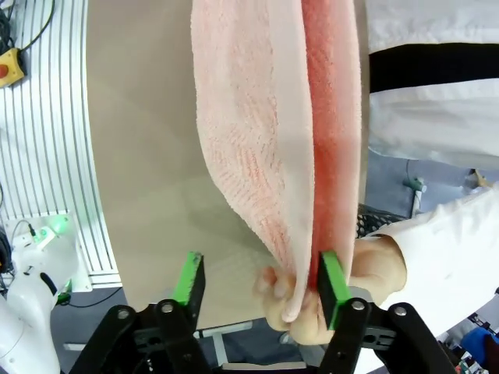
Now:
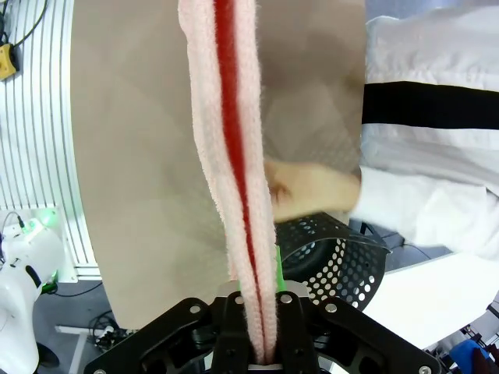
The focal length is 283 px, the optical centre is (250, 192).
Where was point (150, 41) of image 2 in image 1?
[167, 40]
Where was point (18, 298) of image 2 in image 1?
[34, 306]
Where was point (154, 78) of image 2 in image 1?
[172, 75]
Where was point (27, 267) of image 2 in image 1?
[42, 274]
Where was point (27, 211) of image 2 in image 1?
[38, 219]
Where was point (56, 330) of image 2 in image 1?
[65, 348]
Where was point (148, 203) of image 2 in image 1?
[169, 200]
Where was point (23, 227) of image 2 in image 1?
[34, 236]
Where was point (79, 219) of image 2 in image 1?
[93, 225]
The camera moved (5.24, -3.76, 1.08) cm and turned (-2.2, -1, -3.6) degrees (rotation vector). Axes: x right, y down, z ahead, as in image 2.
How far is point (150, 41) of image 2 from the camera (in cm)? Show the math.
Same point in image 1: (167, 40)
Lens distortion: too large to triangulate
Depth by eye ≈ 44.0 cm
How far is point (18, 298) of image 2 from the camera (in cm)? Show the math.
Same point in image 1: (34, 306)
Lens distortion: too large to triangulate
Depth by eye ≈ 41.7 cm
